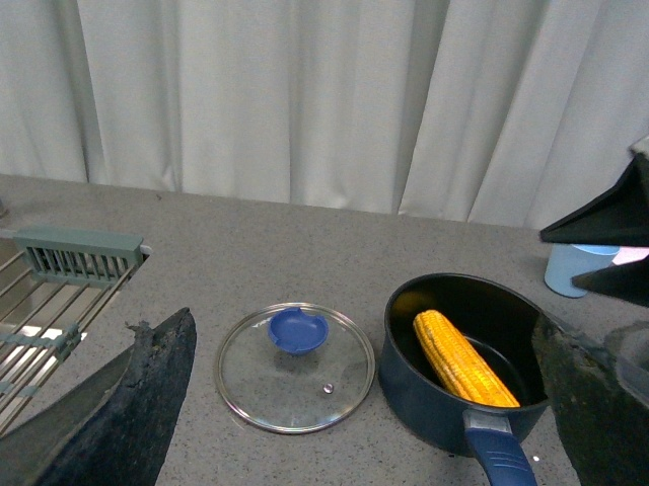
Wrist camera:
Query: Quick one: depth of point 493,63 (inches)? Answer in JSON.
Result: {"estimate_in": 23.1}
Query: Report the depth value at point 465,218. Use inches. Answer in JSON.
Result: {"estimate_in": 28.4}
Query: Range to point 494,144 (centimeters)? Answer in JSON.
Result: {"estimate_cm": 64.8}
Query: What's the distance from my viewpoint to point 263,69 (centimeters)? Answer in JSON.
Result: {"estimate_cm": 61.1}
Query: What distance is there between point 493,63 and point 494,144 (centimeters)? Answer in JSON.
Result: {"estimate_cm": 12.3}
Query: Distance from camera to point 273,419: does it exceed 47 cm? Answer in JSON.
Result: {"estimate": false}
